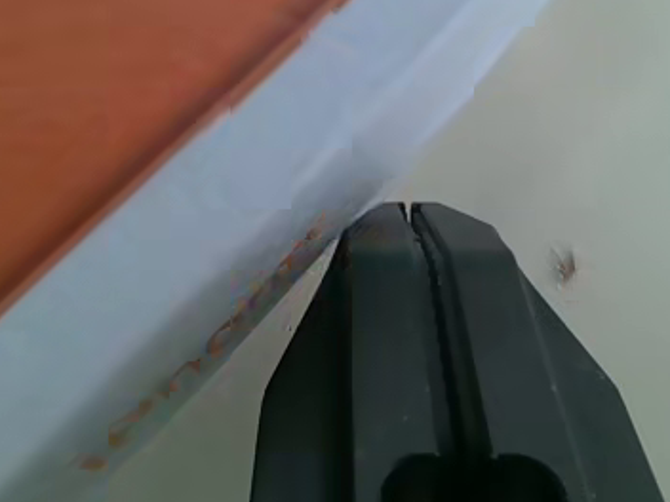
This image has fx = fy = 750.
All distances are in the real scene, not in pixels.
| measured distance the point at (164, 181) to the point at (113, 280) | 1 cm |
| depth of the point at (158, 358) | 7 cm |
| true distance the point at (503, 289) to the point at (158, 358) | 3 cm |
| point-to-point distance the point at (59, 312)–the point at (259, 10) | 4 cm |
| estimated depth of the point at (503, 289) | 7 cm |
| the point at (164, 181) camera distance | 7 cm |
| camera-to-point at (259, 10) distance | 8 cm |
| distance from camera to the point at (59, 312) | 6 cm |
